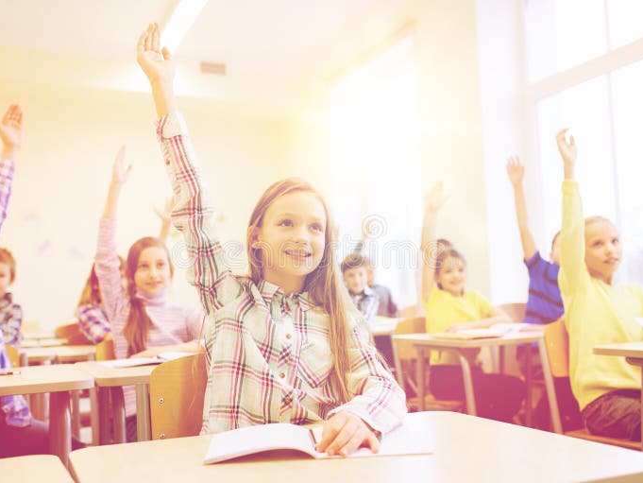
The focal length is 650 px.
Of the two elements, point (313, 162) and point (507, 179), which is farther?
point (313, 162)

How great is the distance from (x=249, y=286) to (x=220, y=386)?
208 millimetres

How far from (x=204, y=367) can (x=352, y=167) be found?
536 centimetres

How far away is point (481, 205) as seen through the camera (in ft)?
14.9

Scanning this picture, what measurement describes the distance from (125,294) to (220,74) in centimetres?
419

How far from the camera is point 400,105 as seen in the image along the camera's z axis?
573cm

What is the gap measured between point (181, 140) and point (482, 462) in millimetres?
810

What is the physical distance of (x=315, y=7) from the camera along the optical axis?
549cm

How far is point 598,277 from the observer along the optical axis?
2.63 m

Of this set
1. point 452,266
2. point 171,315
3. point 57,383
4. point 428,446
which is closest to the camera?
point 428,446

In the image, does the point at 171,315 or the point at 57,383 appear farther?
the point at 171,315

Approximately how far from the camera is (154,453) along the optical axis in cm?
91

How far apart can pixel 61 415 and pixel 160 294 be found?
3.15 feet

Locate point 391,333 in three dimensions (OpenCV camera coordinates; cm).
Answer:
(40, 52, 372)

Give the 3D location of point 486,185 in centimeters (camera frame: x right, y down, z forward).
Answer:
(114, -39, 451)

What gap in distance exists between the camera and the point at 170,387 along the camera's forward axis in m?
1.29

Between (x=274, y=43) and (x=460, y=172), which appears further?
(x=274, y=43)

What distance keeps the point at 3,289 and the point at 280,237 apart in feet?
10.6

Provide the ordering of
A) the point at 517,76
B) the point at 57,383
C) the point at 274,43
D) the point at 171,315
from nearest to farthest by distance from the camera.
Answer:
1. the point at 57,383
2. the point at 171,315
3. the point at 517,76
4. the point at 274,43

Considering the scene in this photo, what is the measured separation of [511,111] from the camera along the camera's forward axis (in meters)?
4.65

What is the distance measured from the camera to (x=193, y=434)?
1.33 metres

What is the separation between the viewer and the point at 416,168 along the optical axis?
5410mm

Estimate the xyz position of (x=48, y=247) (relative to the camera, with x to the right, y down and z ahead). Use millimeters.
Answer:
(-2697, 56, 6397)
